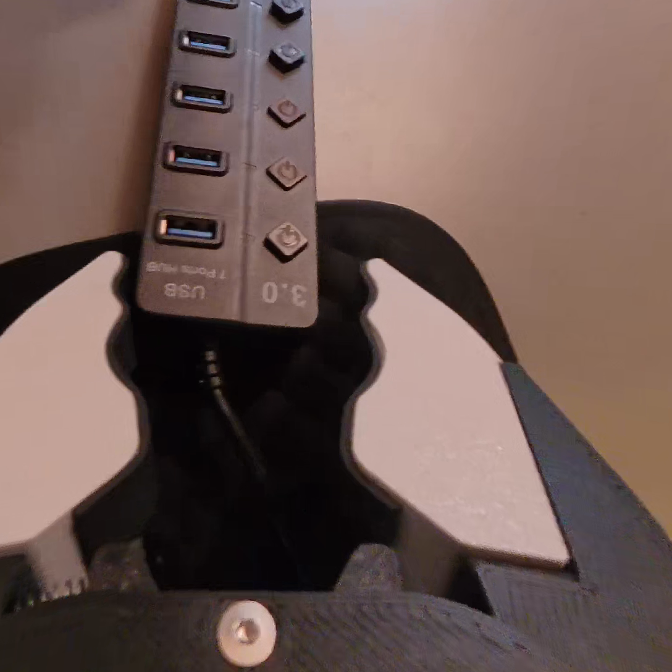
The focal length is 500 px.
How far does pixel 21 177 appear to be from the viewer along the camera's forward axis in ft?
0.47

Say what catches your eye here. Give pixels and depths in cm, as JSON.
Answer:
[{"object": "black hub", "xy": [230, 109], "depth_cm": 13.4}, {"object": "tabletop", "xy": [551, 83], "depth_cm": 22.3}]

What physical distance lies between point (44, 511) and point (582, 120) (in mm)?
241

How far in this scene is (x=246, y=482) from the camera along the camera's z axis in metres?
0.13

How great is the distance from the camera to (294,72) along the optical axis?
0.482 ft

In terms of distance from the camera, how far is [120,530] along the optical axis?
7.0 centimetres

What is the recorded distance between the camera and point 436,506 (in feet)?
0.24

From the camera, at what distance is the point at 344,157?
0.606 ft

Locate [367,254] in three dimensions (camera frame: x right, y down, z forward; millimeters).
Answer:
(8, -26, 158)

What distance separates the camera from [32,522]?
60mm

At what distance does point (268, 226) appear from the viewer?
126 millimetres

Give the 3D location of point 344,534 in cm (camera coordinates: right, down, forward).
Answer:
(0.0, 5.2, 14.0)
